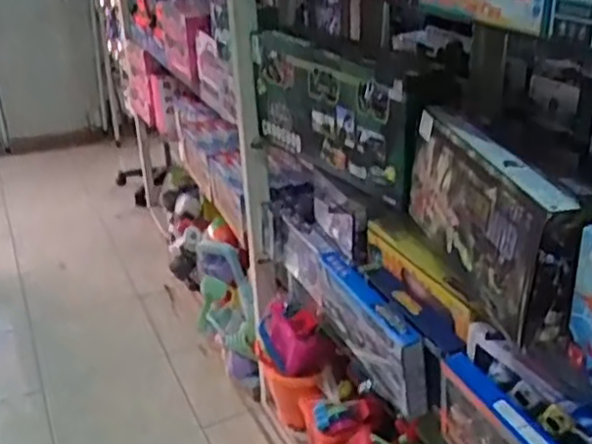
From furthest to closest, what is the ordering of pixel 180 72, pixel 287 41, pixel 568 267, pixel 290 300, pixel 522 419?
pixel 180 72
pixel 290 300
pixel 287 41
pixel 522 419
pixel 568 267

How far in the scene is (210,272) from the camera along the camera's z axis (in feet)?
6.938

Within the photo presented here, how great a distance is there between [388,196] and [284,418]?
854mm

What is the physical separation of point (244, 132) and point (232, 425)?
2.787 feet

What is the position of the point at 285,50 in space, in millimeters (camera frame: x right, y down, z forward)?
(-23, -370, 1513)

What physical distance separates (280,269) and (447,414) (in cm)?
70.6

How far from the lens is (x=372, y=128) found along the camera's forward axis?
4.253 ft

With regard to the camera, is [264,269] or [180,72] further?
[180,72]

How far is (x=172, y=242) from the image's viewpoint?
258.7cm

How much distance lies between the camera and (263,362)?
6.086 feet

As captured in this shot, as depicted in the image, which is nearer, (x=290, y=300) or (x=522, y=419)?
(x=522, y=419)

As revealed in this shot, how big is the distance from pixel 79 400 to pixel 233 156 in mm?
857

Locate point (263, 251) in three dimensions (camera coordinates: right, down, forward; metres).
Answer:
(-0.083, 0.077, 1.802)

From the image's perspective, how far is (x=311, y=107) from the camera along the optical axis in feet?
4.764

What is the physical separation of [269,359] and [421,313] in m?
0.706

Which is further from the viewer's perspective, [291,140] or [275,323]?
[275,323]

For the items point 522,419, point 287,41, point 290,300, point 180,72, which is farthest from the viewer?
point 180,72

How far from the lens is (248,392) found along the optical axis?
81.93 inches

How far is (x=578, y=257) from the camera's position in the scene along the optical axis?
816 mm

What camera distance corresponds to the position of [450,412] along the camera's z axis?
1147 millimetres

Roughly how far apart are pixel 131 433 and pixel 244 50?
112.9cm

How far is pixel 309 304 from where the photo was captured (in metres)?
1.699

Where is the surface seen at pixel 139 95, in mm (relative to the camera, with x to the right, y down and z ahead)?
(-616, -499, 2782)
